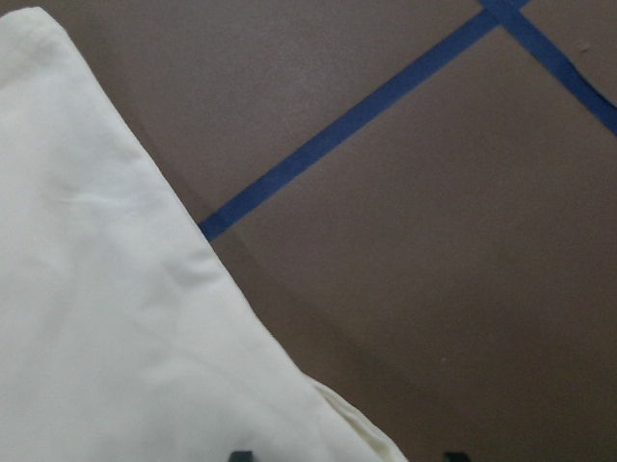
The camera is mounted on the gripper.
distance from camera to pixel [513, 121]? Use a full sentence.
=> Seen from the camera, pixel [513, 121] lies at a depth of 0.188m.
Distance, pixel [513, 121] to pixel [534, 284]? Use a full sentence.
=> Measured in 3D, the distance from pixel [513, 121] to pixel [534, 284] is 0.068m.
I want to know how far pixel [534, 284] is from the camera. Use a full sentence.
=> Pixel [534, 284] sits 0.173m from the camera.
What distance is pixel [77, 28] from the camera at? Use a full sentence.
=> The range from the camera to pixel [77, 28] is 0.234m.
